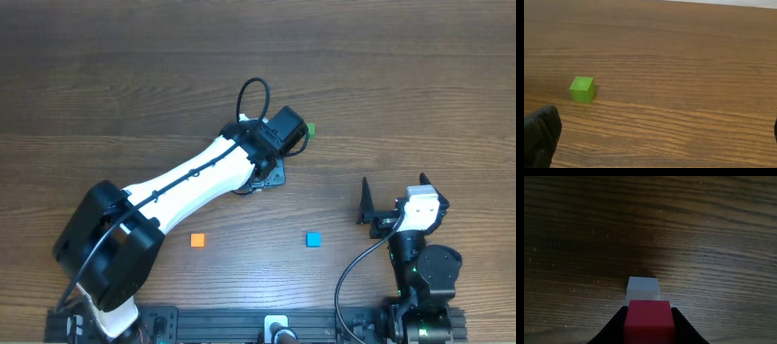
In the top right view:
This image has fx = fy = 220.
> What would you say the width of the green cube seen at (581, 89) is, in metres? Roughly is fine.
About 0.04 m.
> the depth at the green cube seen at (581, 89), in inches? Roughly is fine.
About 12 in.
